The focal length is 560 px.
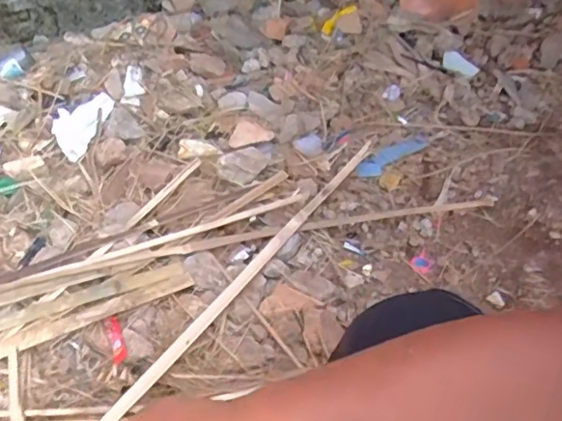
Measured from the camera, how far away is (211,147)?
112.4cm

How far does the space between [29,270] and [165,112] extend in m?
0.455

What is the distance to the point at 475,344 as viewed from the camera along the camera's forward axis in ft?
1.113

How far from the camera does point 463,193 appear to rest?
1.085 metres

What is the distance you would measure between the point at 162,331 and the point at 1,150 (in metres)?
0.552

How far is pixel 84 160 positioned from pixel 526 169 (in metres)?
0.874

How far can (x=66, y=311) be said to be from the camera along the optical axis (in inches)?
34.78

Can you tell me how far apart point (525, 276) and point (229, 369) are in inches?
20.28

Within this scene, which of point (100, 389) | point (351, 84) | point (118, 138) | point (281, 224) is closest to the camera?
point (100, 389)

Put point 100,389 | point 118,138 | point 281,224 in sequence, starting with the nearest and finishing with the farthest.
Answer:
1. point 100,389
2. point 281,224
3. point 118,138

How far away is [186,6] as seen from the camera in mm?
1493

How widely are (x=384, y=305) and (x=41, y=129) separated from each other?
0.948m

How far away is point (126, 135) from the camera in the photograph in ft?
3.739

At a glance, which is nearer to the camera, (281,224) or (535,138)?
(281,224)

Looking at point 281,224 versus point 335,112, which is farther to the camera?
point 335,112

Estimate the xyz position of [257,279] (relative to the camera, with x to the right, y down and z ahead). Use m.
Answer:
(-0.039, 0.114, 0.932)

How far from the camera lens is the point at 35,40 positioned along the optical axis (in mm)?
1403

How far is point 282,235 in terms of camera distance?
0.986 metres

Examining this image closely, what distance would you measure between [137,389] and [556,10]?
55.71 inches

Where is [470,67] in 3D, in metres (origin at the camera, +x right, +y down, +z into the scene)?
(0.433, -0.328, 1.269)

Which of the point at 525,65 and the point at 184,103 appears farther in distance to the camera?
the point at 525,65

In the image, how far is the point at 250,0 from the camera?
147.3cm

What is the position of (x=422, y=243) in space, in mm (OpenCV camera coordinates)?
(254, 60, 1008)
